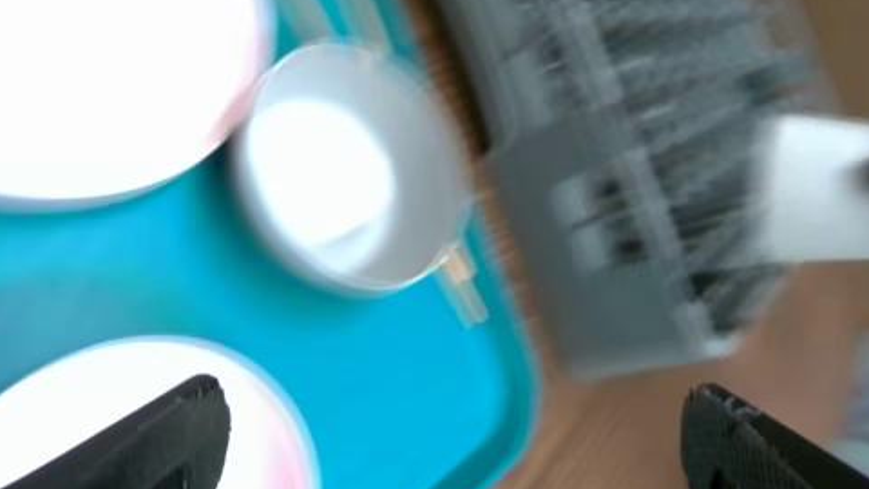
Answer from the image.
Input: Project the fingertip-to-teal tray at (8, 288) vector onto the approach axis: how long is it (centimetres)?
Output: 10.3
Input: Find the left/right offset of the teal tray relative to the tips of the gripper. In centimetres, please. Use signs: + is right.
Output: -16.2
